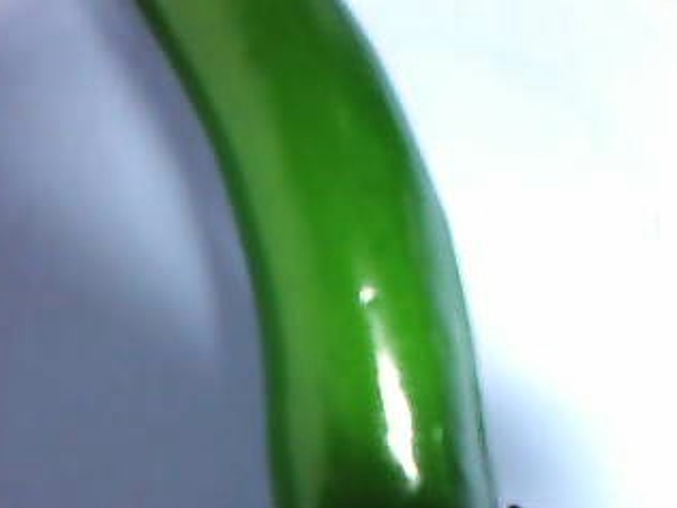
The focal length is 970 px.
- foreground pick, the pepper located at (363,472) vs the surface at (20,273): pepper located at (363,472)
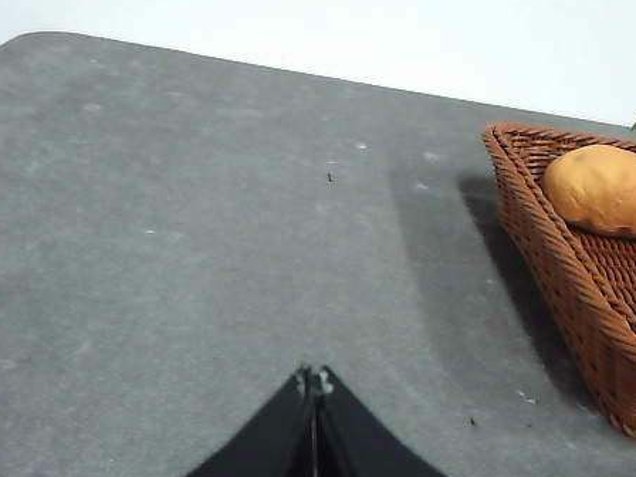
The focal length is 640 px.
- foreground pick, the surface at (114,121) vs the surface at (619,314): surface at (619,314)
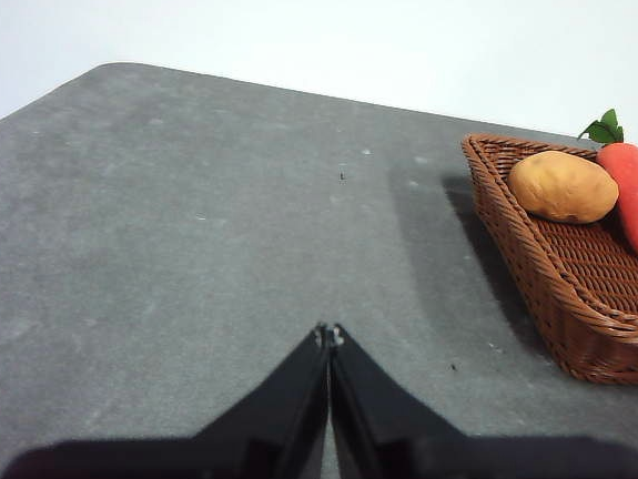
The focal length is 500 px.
- foreground pick, the surface at (614,425) vs the surface at (346,118): surface at (614,425)
